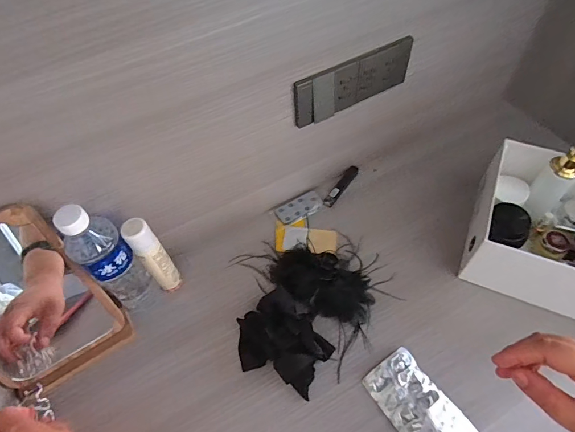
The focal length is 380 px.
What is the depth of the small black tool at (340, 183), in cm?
67.8
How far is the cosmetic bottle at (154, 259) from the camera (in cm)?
52.8
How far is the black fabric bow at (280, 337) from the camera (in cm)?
52.0
